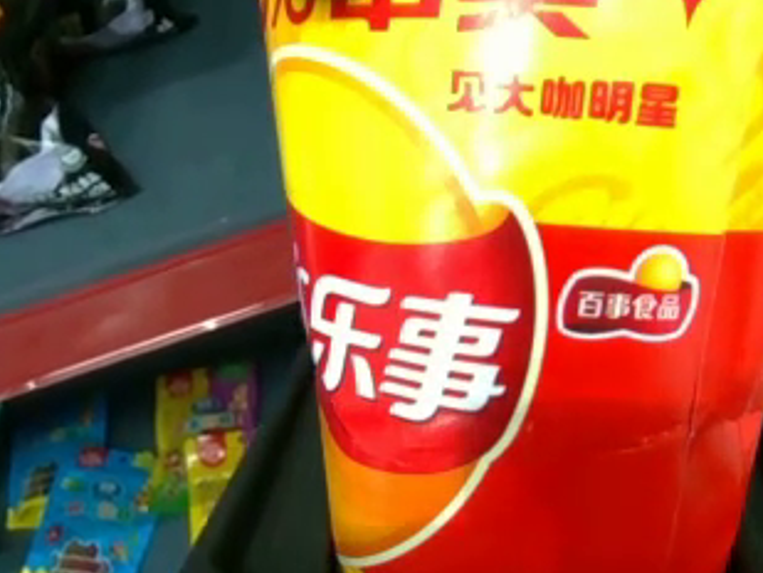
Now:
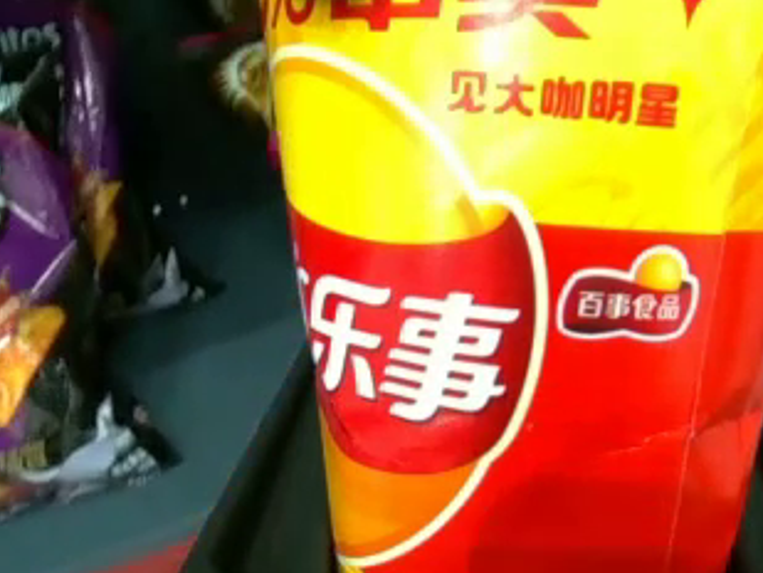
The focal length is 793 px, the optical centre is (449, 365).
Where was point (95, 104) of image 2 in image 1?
out of view
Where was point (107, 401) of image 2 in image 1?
[53, 114]
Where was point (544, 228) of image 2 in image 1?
moved
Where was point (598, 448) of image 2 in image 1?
moved
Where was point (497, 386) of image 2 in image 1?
moved
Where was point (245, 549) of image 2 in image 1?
on the gripper
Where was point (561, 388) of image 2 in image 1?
moved
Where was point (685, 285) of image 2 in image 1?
on the gripper
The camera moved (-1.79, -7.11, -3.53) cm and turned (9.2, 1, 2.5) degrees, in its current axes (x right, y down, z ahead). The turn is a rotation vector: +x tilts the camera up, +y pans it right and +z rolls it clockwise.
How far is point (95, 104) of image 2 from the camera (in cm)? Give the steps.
Same point in image 1: out of view, so can't triangulate
Estimated depth ≈ 46.3 cm
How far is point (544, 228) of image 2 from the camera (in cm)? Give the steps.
Same point in image 1: it moved, so can't triangulate
Estimated depth ≈ 5.9 cm
